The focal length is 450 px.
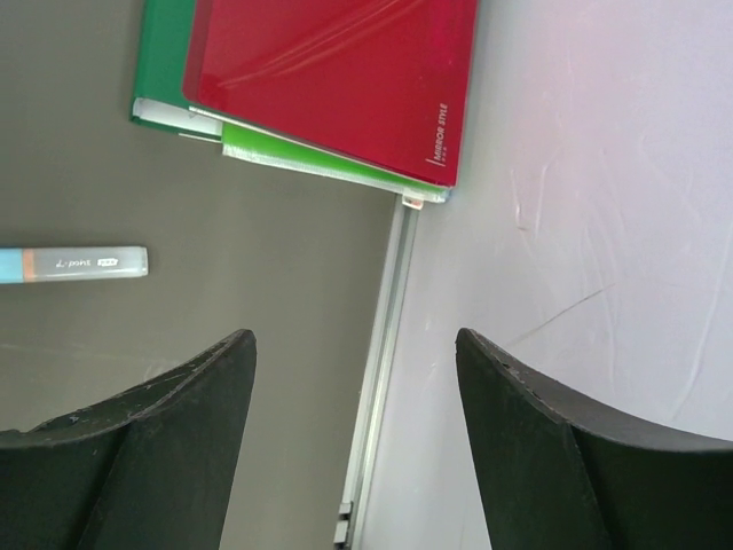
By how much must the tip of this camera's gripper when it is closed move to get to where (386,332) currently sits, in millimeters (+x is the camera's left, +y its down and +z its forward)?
(-25, 36, 321)

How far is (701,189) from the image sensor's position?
26.5cm

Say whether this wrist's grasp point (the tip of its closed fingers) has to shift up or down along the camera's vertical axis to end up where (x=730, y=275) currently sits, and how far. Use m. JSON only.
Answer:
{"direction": "up", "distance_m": 0.022}

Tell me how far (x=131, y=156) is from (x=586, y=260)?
0.355m

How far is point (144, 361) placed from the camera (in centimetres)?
35.7

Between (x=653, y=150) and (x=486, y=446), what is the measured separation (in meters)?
0.272

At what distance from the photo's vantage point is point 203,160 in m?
0.374

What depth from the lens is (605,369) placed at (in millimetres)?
298

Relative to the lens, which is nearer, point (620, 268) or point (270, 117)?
point (620, 268)

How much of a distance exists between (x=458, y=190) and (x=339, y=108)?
163mm

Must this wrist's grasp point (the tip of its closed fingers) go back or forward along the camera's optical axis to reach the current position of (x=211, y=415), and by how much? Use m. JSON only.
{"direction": "back", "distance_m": 0.045}

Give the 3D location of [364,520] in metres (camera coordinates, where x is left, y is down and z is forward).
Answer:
(0.002, 0.263, 0.486)

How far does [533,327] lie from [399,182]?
0.603 feet

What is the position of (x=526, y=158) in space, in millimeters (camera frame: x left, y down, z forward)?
(-140, -105, 391)

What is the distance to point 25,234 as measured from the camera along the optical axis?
0.319 m

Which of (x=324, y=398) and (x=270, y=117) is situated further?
(x=324, y=398)

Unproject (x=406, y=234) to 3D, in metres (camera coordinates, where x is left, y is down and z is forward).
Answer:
(-0.043, -0.048, 0.488)

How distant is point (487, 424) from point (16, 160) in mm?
366

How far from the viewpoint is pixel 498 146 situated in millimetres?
424

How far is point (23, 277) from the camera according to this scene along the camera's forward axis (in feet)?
1.007

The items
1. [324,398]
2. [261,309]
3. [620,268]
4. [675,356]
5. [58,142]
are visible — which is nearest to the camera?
[675,356]

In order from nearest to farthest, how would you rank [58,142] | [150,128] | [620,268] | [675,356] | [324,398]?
[675,356], [620,268], [58,142], [150,128], [324,398]

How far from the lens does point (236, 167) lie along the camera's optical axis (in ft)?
1.270

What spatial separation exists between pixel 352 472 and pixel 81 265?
1.021 ft

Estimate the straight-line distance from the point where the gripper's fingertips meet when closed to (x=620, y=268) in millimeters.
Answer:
233

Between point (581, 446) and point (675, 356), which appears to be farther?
point (675, 356)

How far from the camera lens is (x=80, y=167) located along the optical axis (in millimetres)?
334
